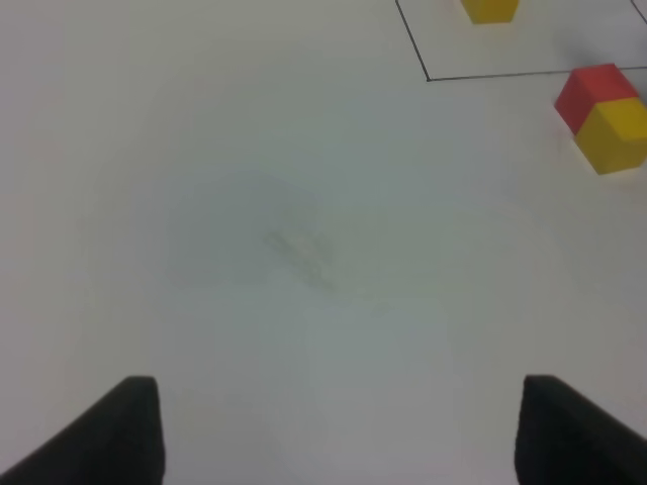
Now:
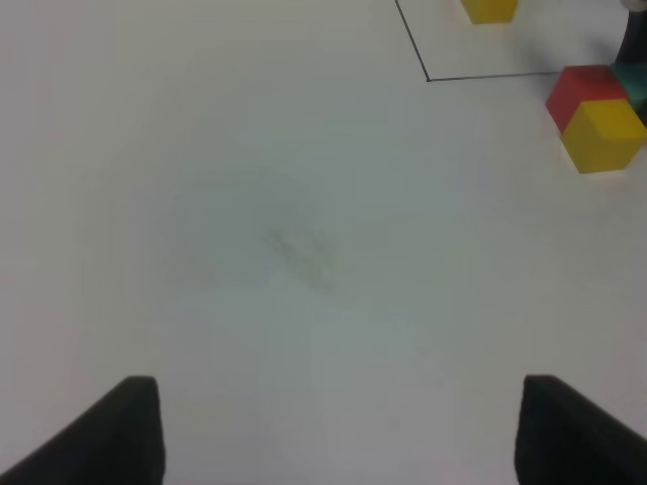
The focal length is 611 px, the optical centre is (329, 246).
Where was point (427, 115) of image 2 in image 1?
[431, 118]
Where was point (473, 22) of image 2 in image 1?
[474, 22]
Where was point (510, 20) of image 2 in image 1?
[510, 19]
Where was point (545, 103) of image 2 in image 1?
[554, 104]
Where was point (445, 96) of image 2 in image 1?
[449, 98]
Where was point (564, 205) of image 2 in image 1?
[577, 208]
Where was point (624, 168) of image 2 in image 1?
[637, 168]
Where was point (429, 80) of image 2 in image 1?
[429, 79]
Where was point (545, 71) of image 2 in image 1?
[552, 69]
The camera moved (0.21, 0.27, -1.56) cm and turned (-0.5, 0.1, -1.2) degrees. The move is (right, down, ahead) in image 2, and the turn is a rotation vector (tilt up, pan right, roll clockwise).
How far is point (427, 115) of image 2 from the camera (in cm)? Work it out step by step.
Match in image 1: (431, 118)
Lens distortion: small
Without the rotation = (431, 118) rotated by (0.5, -0.1, 1.2) degrees = (433, 115)
Shift in x = 433 − 427 = 6 px, too small to triangulate
Depth ≈ 45.4 cm
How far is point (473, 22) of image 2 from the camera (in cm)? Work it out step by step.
Match in image 1: (474, 22)
Lens distortion: small
Without the rotation = (474, 22) rotated by (0.5, -0.1, 1.2) degrees = (478, 19)
Shift in x = 478 − 473 = 5 px, too small to triangulate
Depth ≈ 51.8 cm
